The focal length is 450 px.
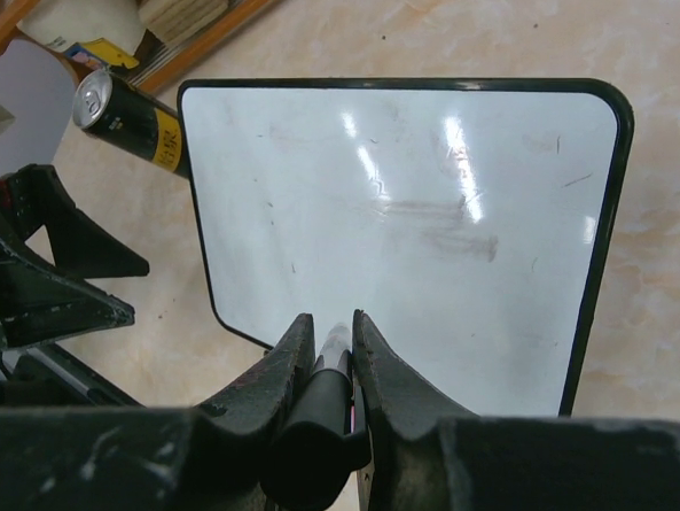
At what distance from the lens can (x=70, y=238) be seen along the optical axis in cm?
38.9

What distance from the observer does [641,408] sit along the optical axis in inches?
10.18

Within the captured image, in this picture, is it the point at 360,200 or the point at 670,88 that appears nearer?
the point at 360,200

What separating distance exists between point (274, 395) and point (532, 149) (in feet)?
0.565

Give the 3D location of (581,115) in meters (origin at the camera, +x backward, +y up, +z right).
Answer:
(-0.186, 0.059, 0.101)

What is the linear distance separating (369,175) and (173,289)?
1.049 ft

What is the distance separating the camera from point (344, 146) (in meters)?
0.252

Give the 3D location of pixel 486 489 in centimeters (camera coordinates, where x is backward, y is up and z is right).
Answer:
(-3.0, -1.6, 1.0)

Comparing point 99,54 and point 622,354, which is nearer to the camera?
point 622,354

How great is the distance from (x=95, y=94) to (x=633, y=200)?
16.54 inches

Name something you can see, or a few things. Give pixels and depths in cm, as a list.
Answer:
- black marker [325,396]: 8.4 cm

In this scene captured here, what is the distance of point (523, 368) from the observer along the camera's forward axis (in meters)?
0.237

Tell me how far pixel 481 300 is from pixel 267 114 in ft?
0.561

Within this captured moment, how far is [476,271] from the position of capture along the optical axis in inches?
9.27

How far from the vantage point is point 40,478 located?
31mm

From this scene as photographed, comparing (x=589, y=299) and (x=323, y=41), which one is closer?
(x=589, y=299)

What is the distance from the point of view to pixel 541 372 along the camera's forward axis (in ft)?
0.757

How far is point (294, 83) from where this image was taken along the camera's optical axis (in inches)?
10.36
